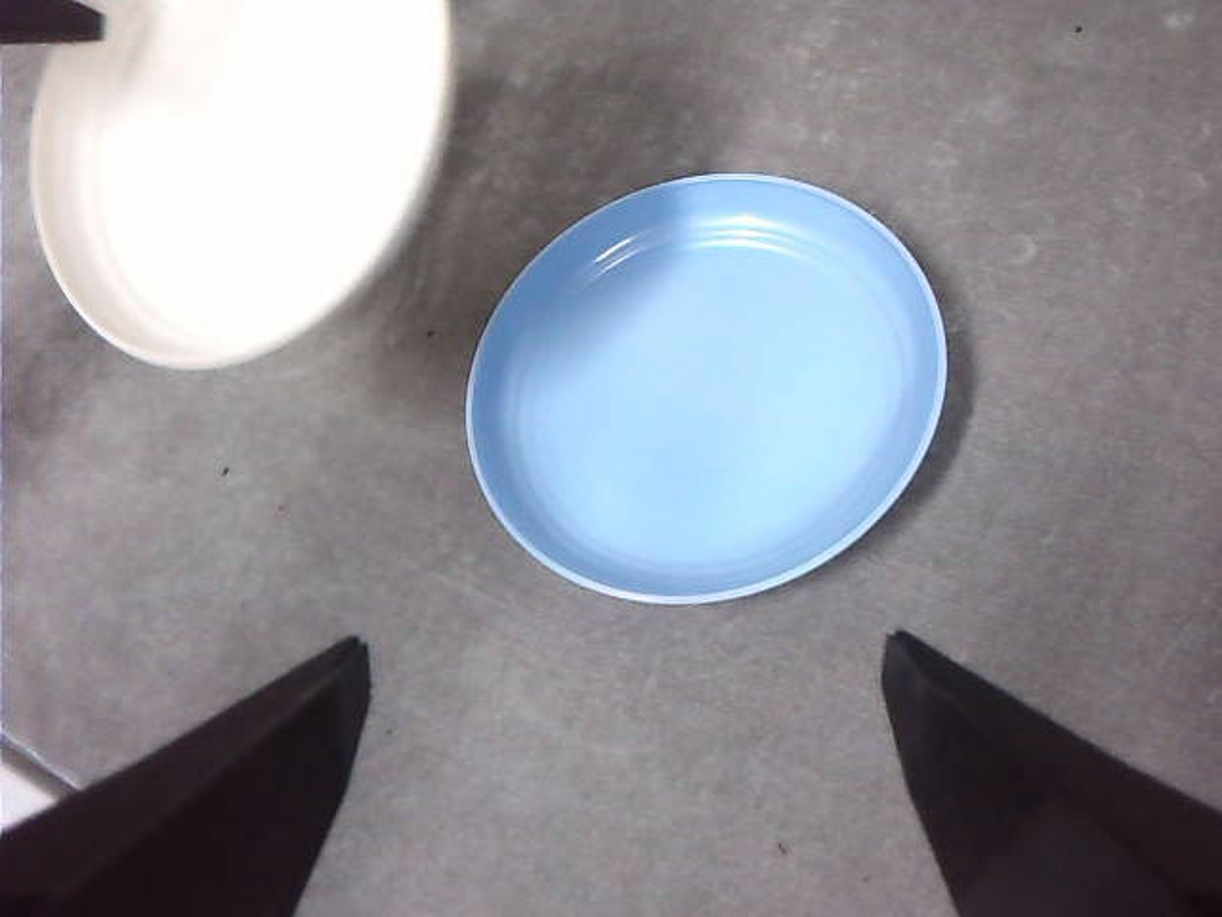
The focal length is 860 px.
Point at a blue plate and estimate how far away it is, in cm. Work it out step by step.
Location: (707, 390)
Edges: (487, 498), (924, 279)
Span in the image = √((924 − 487)² + (498 − 279)²) = 489 px
True span ≈ 19.6 cm
Depth = focal length × true span / span in the image = 860 × 19.6 / 489 = 34.5 cm
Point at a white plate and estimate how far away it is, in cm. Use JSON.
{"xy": [235, 151], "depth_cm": 34.7}
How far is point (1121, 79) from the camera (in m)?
0.386
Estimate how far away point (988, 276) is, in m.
0.365
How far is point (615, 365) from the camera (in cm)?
38.7
